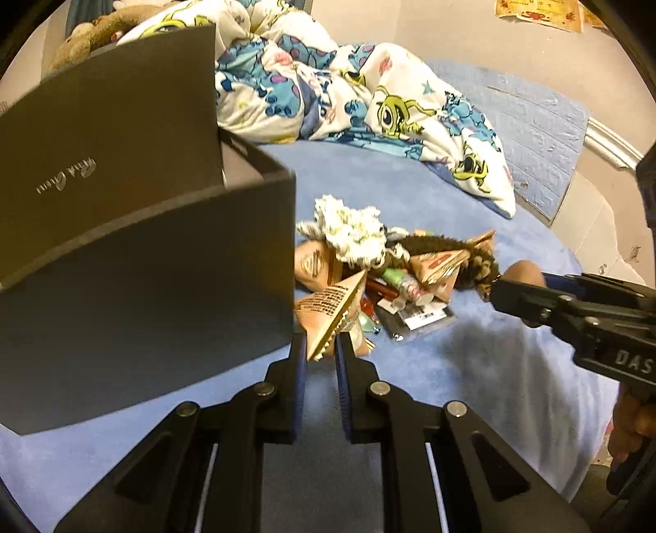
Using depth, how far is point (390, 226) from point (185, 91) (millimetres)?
276 millimetres
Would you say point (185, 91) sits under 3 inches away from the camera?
no
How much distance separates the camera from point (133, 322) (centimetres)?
9.1 centimetres
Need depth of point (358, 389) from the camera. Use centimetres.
8.1 centimetres
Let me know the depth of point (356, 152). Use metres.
0.546 metres
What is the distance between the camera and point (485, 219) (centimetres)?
36.7 centimetres
